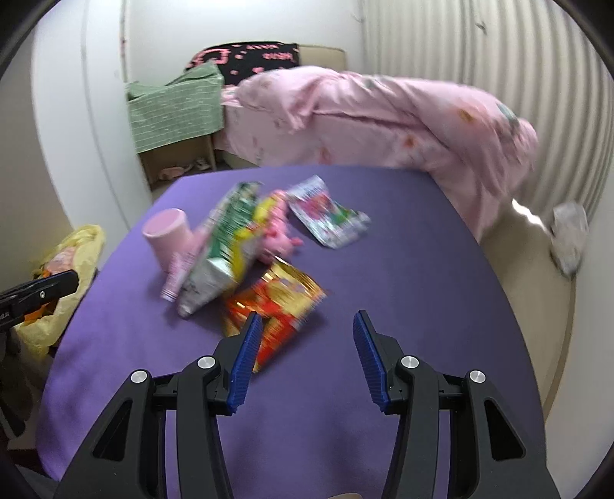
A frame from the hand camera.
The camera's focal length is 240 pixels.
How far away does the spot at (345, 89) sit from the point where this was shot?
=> 52.7 centimeters
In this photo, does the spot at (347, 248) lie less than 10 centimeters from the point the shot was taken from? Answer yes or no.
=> no
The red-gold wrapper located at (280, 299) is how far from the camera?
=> 18.4 centimeters
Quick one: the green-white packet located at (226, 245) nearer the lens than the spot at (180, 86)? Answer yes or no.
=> yes
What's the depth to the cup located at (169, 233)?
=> 20.0 centimeters
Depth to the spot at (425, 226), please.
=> 29.0 centimeters
